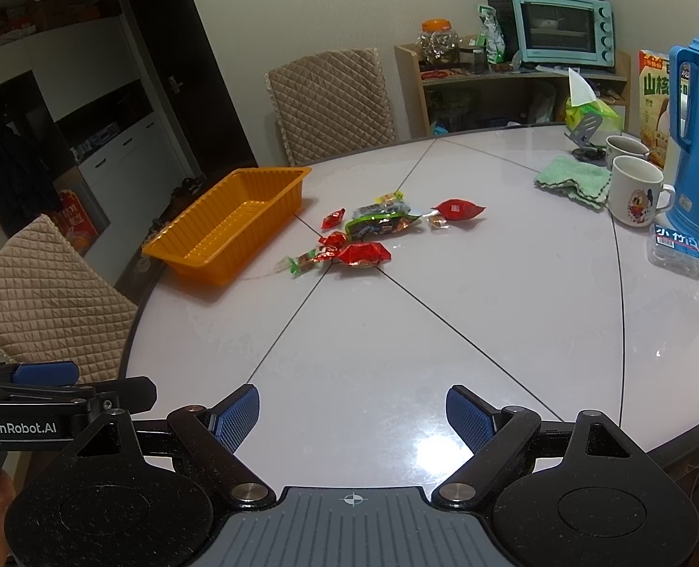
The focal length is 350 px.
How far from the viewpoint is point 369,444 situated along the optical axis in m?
0.294

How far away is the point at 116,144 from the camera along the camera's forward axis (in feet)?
6.867

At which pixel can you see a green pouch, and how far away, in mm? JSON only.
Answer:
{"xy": [378, 224], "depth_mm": 491}

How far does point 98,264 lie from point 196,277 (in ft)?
6.356

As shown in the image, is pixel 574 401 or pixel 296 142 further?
pixel 296 142

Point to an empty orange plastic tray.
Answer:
(233, 224)

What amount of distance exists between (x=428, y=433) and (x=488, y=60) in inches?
55.66

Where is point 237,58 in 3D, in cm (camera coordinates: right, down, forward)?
(-48.1, -98.3, 125.2)

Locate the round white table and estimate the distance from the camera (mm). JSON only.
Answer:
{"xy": [449, 319], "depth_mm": 374}

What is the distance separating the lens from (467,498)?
0.052 metres

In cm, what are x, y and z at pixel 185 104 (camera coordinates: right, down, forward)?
(-150.4, -167.8, 271.5)

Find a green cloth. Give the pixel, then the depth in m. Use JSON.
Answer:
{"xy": [574, 179], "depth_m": 0.453}

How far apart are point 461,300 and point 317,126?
1.110 metres

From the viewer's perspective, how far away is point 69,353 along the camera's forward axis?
0.781 meters

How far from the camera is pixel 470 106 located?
1378 mm

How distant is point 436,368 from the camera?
0.335 metres

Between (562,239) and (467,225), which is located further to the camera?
(467,225)

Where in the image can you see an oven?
[562, 28]

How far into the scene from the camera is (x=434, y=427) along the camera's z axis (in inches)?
11.44

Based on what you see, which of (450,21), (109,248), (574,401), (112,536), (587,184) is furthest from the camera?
(109,248)

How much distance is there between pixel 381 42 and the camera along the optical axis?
4.018 ft

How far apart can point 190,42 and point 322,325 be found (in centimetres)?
319.5
